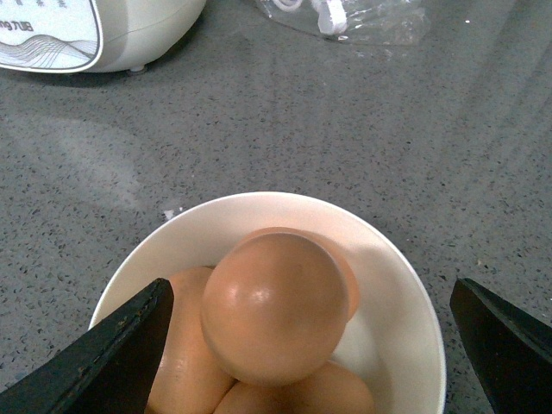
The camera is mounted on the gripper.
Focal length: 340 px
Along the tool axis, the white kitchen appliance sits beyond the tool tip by 7.4 inches.
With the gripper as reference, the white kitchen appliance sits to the left.
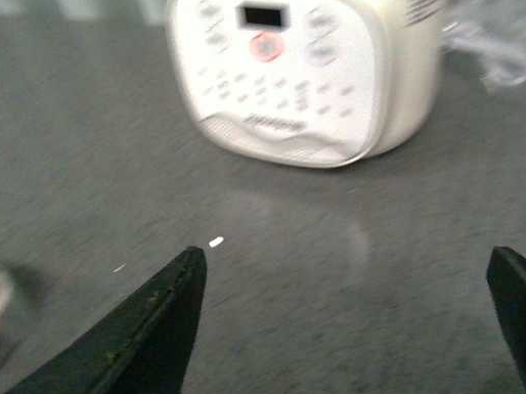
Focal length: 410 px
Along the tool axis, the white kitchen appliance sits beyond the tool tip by 6.2 inches.
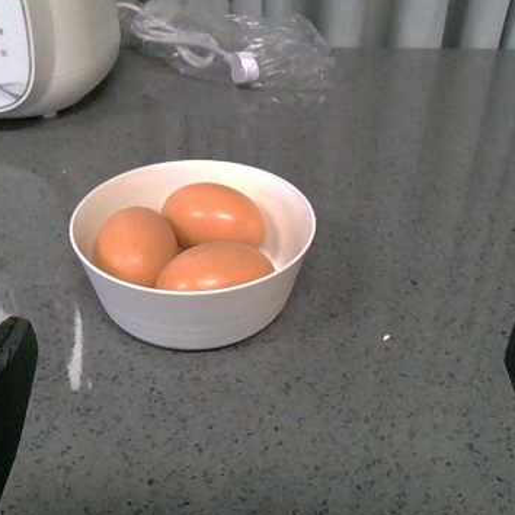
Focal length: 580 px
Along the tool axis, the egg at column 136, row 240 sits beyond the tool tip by 5.9 inches.
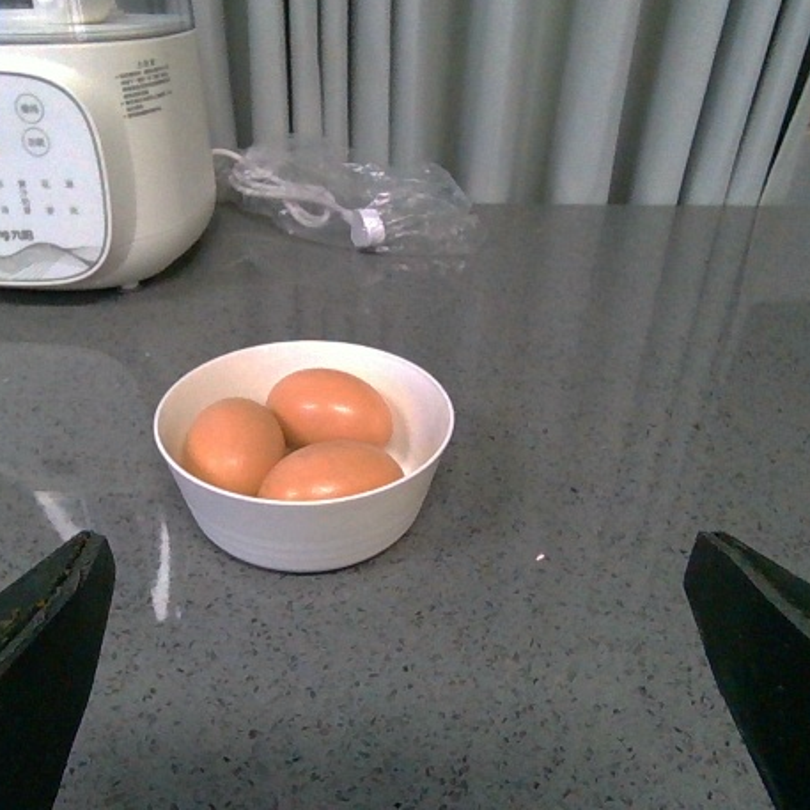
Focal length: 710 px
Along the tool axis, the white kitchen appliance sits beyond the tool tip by 13.7 inches.
